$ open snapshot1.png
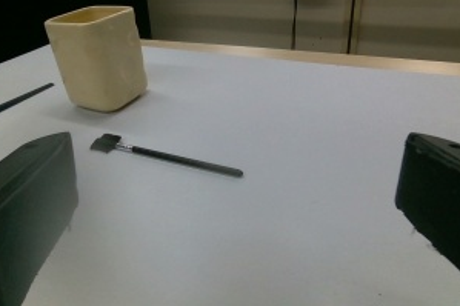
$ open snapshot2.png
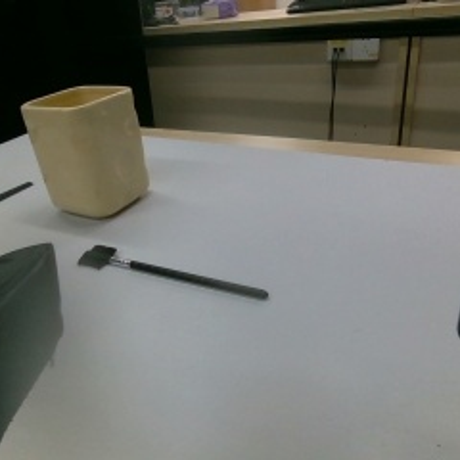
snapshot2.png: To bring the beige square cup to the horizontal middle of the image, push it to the right.
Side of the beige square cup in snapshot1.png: left.
